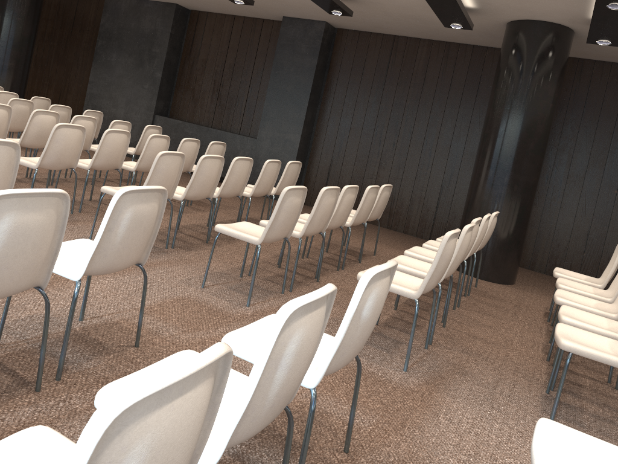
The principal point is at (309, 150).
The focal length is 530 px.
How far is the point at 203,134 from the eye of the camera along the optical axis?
390 inches

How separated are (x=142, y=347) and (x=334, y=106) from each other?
6.76 m

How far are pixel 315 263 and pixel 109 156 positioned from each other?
242cm

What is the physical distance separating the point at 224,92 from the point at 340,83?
238 cm

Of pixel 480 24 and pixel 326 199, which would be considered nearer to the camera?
pixel 326 199

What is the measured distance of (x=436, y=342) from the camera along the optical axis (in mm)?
3882

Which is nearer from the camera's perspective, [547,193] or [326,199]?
[326,199]

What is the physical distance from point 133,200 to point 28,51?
32.3ft

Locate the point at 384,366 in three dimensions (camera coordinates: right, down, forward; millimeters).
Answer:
(463, 1330, 3258)

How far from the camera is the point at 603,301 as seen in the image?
174 inches

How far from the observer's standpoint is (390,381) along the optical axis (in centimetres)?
307

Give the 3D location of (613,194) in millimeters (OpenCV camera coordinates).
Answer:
(4230, 611, 7348)

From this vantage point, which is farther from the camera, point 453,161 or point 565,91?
point 453,161

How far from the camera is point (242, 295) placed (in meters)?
3.97

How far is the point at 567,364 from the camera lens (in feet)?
9.57

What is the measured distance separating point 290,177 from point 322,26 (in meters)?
3.41

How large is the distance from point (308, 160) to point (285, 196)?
18.2 ft

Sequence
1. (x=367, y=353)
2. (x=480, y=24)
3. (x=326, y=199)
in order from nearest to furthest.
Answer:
(x=367, y=353)
(x=326, y=199)
(x=480, y=24)

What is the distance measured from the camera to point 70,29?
39.5 feet

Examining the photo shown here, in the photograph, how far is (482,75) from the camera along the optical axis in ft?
26.8

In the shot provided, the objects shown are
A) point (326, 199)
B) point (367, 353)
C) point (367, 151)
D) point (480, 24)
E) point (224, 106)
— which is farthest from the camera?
point (224, 106)

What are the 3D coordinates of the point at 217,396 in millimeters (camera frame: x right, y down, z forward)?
(-187, 504, 1084)

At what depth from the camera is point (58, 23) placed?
12.2m
